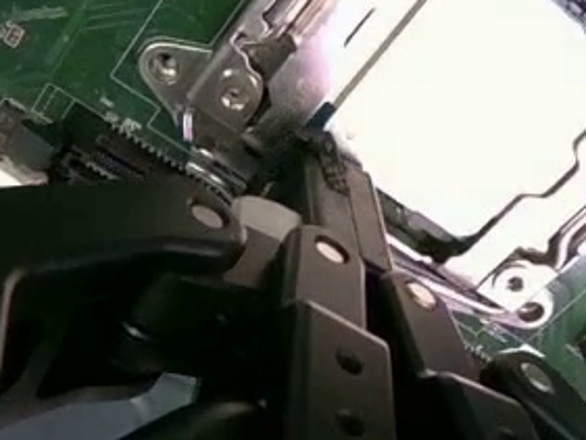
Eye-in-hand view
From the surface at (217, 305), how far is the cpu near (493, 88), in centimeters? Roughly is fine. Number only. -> 7
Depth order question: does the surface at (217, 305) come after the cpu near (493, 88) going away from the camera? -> no
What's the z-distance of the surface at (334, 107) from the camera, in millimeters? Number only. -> 148
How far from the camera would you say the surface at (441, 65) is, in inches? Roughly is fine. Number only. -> 6
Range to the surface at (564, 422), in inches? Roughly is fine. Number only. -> 4
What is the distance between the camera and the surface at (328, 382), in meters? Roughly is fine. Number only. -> 0.09
